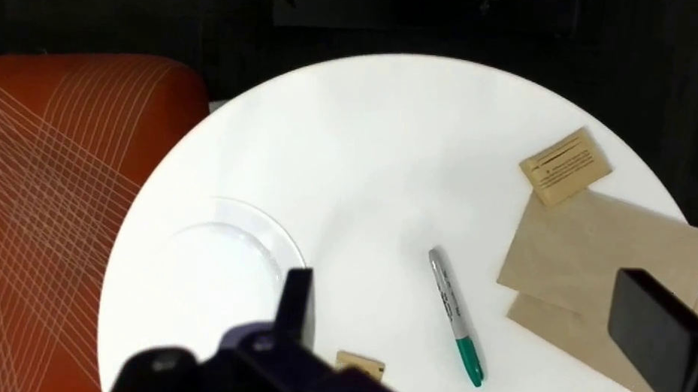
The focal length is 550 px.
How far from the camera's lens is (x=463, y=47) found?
47.97 inches

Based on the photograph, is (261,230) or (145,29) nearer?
(261,230)

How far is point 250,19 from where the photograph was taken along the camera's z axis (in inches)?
50.74

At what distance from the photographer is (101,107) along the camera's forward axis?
0.851m

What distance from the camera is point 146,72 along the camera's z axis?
33.73 inches

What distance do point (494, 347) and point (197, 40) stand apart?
3.502 ft

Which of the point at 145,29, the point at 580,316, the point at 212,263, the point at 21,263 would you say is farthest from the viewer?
the point at 145,29

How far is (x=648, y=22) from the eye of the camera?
1.156 meters

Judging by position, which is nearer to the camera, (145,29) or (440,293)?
(440,293)

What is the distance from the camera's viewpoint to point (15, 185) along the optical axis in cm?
88.8

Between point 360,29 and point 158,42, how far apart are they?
0.486 m

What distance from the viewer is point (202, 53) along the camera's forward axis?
4.324 feet

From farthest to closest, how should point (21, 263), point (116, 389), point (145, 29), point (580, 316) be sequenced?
point (145, 29)
point (21, 263)
point (580, 316)
point (116, 389)

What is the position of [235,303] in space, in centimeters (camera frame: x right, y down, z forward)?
(-11.3, 10.8, 54.6)

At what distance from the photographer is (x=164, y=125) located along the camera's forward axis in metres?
0.858

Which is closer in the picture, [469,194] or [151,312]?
[469,194]

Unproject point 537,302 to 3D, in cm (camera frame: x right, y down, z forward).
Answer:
(17.5, 9.9, 50.4)

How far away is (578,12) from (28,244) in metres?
1.134

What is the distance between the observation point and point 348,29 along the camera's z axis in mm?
1244

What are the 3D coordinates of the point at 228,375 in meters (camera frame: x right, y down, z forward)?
(-0.025, 0.037, 0.111)

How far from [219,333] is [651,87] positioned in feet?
3.438

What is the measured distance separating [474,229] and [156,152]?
54.5 centimetres

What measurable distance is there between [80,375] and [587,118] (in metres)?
0.869
